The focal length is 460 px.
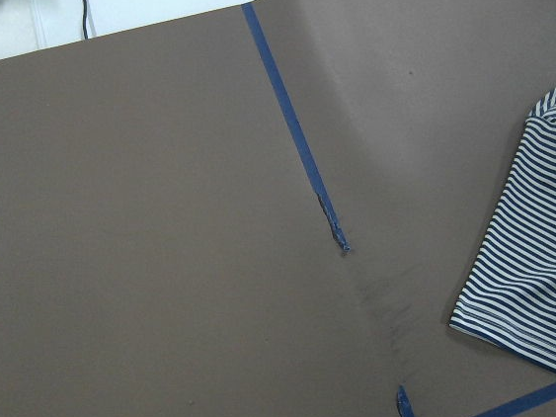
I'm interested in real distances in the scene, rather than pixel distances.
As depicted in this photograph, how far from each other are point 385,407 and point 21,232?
0.305 metres

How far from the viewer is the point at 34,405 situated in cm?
31.4

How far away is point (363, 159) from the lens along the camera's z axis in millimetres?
393

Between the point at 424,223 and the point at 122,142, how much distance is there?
258 millimetres

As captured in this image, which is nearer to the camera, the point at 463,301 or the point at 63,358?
the point at 63,358

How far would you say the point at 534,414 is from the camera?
336 mm

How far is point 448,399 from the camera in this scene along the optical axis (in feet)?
1.098

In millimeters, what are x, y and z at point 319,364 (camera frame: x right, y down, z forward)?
(31, 115, 336)

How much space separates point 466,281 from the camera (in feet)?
1.195

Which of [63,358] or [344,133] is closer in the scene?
[63,358]

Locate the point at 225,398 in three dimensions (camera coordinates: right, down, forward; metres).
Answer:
(-0.037, 0.136, 0.324)

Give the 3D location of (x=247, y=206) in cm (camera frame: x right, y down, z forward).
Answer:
(-2.5, -0.2, 37.2)

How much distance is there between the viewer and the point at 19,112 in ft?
1.265

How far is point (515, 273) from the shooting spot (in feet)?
1.218

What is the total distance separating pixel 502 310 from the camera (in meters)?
0.354

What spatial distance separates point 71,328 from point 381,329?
230mm

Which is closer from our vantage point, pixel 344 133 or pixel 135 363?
pixel 135 363

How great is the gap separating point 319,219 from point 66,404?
0.229m

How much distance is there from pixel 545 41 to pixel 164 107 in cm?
36.6

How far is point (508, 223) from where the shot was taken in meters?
0.382

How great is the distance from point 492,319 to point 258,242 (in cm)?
18.8

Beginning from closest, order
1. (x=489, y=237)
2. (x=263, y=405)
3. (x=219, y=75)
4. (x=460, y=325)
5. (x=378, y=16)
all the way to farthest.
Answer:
1. (x=263, y=405)
2. (x=460, y=325)
3. (x=489, y=237)
4. (x=219, y=75)
5. (x=378, y=16)

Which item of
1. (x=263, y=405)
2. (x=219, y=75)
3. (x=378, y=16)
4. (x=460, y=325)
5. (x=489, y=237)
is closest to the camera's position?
(x=263, y=405)
